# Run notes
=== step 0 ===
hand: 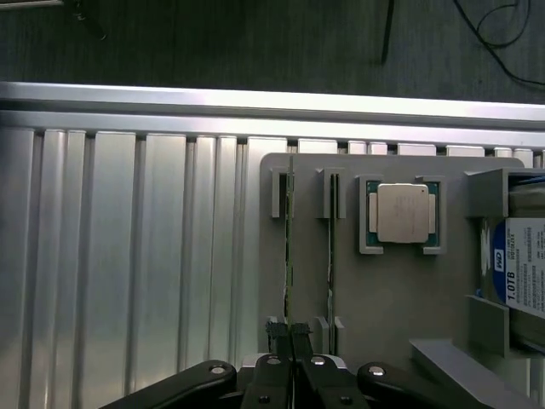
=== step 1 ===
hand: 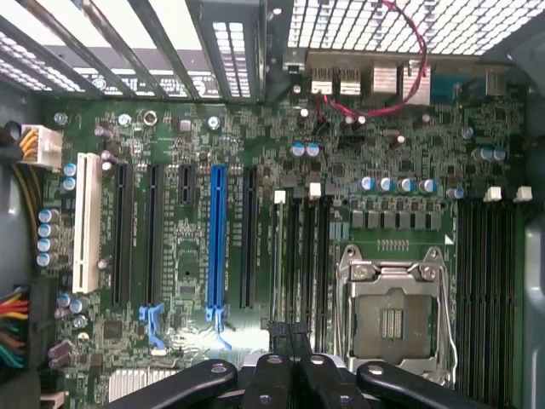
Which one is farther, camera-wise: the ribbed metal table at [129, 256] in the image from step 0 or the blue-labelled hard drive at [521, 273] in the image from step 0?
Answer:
the ribbed metal table
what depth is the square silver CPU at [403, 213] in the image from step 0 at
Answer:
242 millimetres
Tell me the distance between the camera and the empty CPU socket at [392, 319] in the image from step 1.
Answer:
220 millimetres
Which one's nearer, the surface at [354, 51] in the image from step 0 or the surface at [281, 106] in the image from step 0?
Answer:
the surface at [281, 106] in the image from step 0
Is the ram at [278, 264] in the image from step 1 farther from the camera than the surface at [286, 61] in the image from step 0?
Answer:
nope
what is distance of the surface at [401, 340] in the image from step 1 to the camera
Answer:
220 millimetres
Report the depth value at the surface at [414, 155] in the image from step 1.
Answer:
226 millimetres
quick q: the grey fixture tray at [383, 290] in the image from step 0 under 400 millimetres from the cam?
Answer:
yep
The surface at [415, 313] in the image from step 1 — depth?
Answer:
221 millimetres
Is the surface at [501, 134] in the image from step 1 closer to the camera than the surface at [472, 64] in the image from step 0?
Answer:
yep
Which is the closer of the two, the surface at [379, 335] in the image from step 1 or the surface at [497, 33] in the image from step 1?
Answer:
the surface at [497, 33] in the image from step 1
